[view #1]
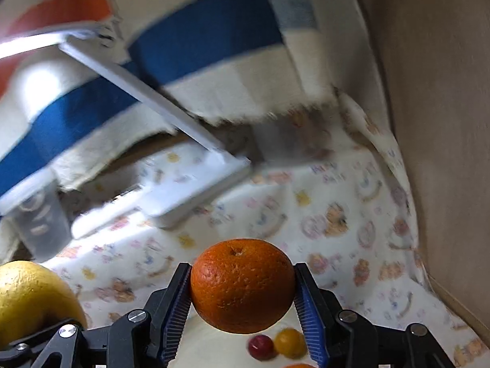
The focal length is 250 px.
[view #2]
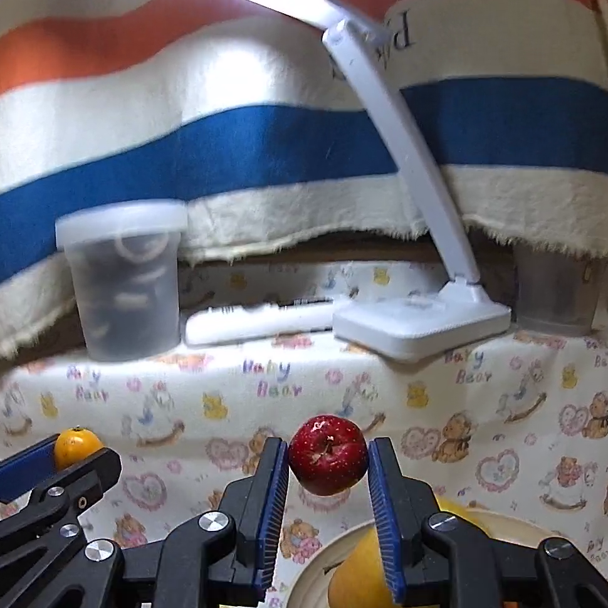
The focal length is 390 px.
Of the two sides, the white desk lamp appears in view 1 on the left.
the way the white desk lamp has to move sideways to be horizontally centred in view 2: left.
